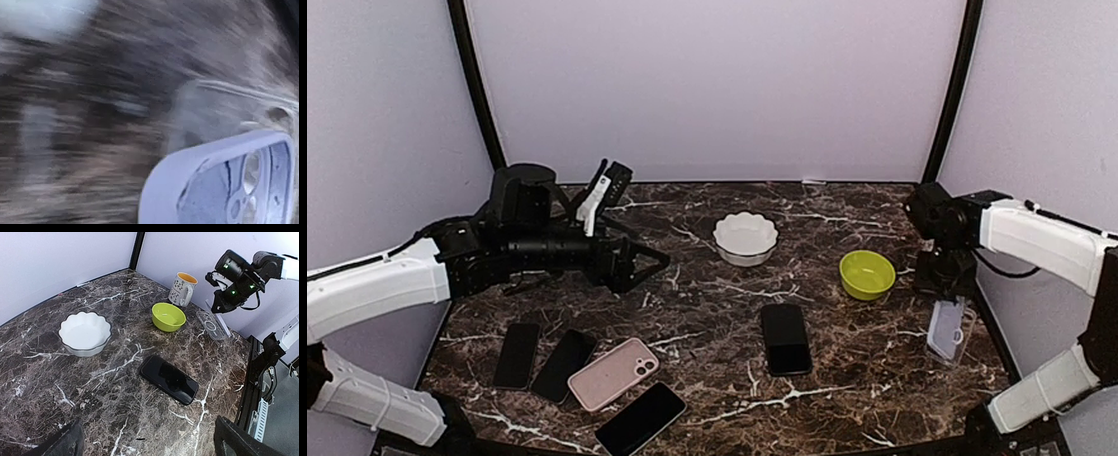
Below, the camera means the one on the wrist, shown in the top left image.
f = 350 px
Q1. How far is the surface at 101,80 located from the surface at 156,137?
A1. Around 0.040 m

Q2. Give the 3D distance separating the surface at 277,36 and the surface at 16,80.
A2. Around 0.147 m

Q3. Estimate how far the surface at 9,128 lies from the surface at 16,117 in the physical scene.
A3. Around 0.007 m

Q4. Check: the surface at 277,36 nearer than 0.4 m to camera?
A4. Yes

